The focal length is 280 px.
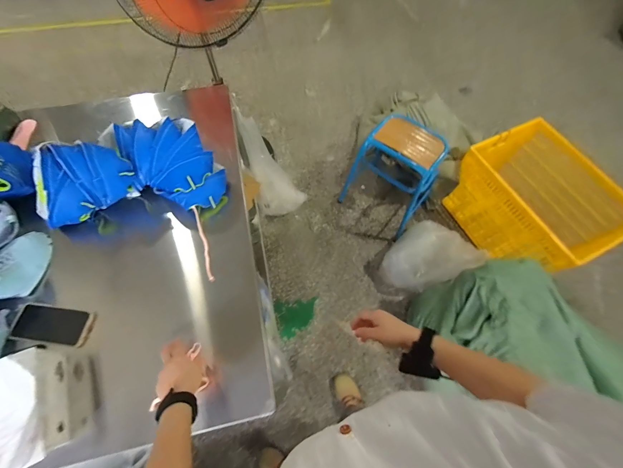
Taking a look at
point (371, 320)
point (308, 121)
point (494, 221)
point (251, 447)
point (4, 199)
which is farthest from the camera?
point (308, 121)

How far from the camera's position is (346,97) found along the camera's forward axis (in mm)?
2064

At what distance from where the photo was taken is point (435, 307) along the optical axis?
1196 mm

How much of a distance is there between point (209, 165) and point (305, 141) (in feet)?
4.11

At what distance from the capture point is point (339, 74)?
2.14 meters

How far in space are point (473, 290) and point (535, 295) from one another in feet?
0.59

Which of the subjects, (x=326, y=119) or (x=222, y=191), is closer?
(x=222, y=191)

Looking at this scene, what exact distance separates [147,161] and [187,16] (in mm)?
632

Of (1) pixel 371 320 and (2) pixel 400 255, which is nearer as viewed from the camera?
(1) pixel 371 320

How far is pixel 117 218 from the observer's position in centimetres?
77.7

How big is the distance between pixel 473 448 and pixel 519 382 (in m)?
0.25

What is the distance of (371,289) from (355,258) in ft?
0.60

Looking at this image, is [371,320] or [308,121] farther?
[308,121]

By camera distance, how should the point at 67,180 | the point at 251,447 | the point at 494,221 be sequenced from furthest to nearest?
the point at 494,221, the point at 251,447, the point at 67,180

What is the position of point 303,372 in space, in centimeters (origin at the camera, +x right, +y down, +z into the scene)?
(-3.7, 64.6, 129.3)

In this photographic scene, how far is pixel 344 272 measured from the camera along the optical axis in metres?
1.50

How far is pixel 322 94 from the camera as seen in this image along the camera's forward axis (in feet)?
6.78

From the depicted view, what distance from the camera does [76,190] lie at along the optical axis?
663 mm

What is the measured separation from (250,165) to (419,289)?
3.431 feet

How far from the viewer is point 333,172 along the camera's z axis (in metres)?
1.77

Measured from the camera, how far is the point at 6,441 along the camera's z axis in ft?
1.53

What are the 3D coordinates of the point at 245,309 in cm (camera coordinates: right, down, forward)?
(-24.3, 27.9, 102.3)

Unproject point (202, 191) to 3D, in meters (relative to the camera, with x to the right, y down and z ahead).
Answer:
(-0.285, -0.111, 0.723)
